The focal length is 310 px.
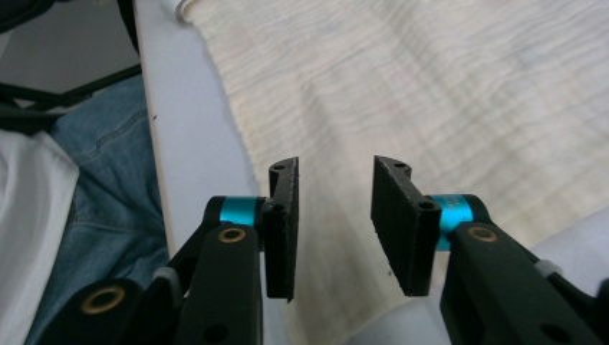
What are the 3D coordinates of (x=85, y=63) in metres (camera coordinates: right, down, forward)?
(-1.112, -0.550, 1.576)

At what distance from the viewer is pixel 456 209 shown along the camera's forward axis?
0.241 feet

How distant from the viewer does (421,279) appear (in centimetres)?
7.2

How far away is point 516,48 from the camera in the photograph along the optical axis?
160 mm

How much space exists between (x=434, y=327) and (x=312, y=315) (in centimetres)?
4.1

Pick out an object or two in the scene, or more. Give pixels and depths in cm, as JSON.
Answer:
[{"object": "cream cloth", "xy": [431, 94], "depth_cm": 15.5}, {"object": "pale mat", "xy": [313, 105], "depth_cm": 16.9}]

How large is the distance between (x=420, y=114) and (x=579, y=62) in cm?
7.9

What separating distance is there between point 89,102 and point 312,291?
0.362m

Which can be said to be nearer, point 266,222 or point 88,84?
point 266,222

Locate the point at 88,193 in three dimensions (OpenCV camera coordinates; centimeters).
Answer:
(-20.2, 2.0, 29.0)

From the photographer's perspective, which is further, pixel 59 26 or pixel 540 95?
pixel 59 26

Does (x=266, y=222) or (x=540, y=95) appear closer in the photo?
(x=266, y=222)

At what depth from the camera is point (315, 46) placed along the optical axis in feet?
0.643

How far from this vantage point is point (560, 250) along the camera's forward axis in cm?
10.6

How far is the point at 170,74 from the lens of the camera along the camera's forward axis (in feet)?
0.710

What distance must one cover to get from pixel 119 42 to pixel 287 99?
6.069 ft

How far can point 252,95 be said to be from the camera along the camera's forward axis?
7.24 inches

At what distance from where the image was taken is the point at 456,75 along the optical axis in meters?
0.159
